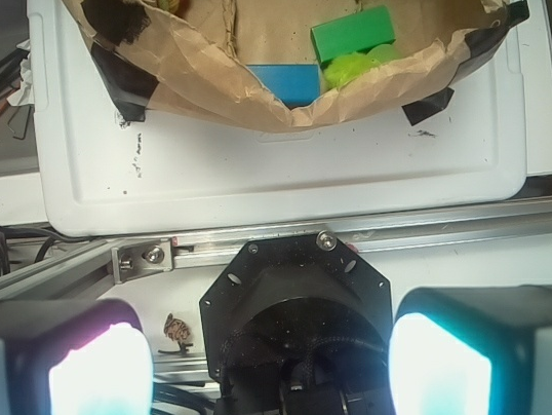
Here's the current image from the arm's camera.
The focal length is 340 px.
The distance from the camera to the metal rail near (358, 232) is 294 mm.
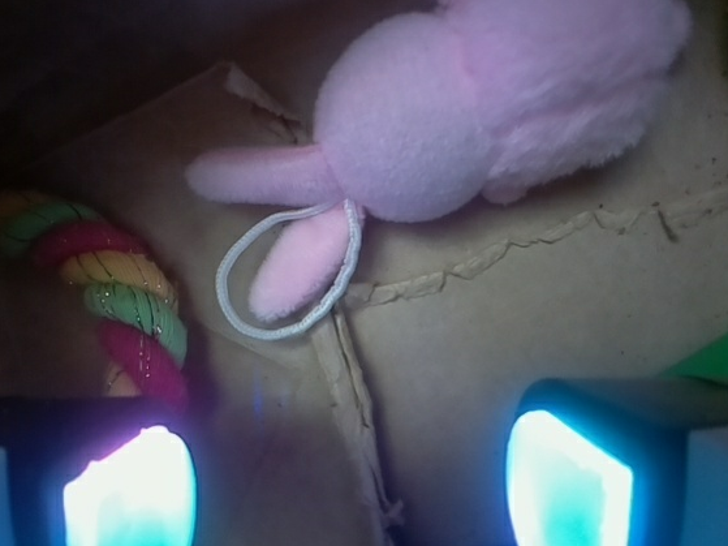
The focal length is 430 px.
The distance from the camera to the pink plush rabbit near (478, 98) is 69 mm.
